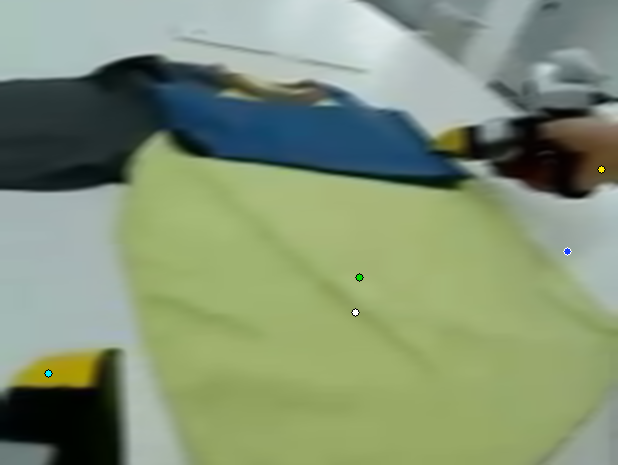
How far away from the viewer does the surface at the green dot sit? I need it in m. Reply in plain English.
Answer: From the viewpoint of this photo, the surface at the green dot is 0.291 metres away.
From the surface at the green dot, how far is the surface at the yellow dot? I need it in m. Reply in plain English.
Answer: Taking depth into account, the surface at the green dot and the surface at the yellow dot are 0.288 metres apart.
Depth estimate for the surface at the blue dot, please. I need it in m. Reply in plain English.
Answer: The distance from the camera to the surface at the blue dot is 0.440 metres.
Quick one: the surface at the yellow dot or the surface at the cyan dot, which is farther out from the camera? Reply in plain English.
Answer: Checking the surface at the cyan dot against the surface at the yellow dot, the farther from the camera turns out to be the surface at the yellow dot.
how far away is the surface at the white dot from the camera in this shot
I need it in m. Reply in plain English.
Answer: The camera sees the surface at the white dot at a depth of 0.267 metres.
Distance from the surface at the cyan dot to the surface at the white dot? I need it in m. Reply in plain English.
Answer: The real-world distance between the surface at the white dot and the surface at the cyan dot is approximately 0.195 metres.
